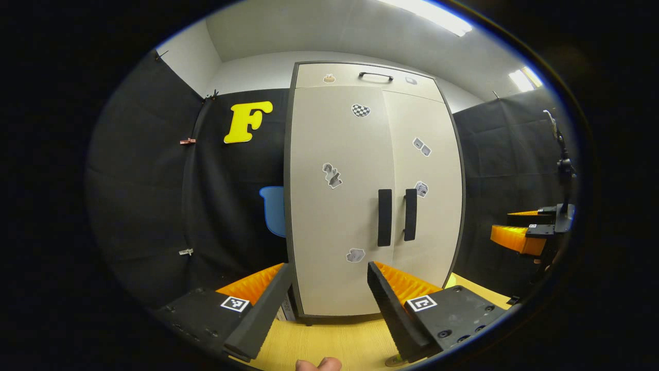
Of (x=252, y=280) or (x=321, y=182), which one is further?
(x=321, y=182)

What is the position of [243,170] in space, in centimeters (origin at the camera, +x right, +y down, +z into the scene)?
(-47.2, -11.1, 82.3)

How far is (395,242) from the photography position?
0.375m

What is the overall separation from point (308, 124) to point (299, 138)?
4.8 cm

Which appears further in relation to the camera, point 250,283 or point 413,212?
point 413,212

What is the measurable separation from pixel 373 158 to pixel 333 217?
0.182 meters

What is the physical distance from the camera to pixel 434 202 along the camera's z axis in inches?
15.06

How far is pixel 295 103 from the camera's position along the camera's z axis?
1.315 feet

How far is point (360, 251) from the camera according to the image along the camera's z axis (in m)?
0.371

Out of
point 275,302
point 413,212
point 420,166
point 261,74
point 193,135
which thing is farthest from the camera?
point 261,74

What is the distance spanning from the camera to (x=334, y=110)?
387 millimetres

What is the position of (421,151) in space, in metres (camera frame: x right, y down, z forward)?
(0.256, -0.112, 0.389)

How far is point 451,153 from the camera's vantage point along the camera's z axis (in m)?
0.392

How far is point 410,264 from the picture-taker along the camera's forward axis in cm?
37.7

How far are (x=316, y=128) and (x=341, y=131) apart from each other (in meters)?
0.065

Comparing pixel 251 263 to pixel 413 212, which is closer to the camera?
pixel 413 212

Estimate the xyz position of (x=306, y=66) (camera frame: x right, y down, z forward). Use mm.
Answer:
(-76, -482, 421)

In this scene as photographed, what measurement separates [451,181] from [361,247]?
342mm

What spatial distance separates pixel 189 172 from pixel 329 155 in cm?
84.6

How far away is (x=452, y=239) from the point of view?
38.0cm

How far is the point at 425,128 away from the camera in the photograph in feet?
1.299

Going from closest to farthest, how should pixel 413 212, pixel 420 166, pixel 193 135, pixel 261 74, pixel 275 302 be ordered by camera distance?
pixel 275 302, pixel 413 212, pixel 420 166, pixel 193 135, pixel 261 74

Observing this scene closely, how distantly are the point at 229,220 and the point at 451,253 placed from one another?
1.028 metres
